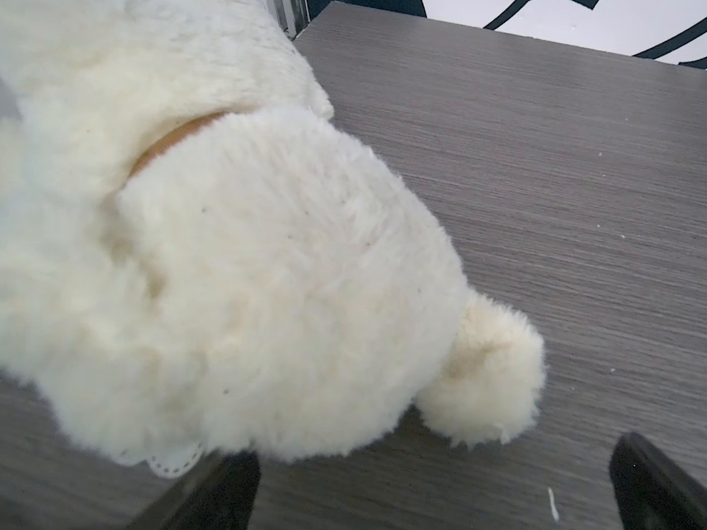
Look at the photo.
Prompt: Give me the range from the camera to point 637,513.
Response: about 8.1 centimetres

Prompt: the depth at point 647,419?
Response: about 14.6 centimetres

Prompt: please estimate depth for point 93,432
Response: about 9.2 centimetres

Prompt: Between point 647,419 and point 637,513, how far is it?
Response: about 9.0 centimetres

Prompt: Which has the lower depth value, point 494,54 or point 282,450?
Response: point 282,450

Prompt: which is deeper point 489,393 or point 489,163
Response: point 489,163

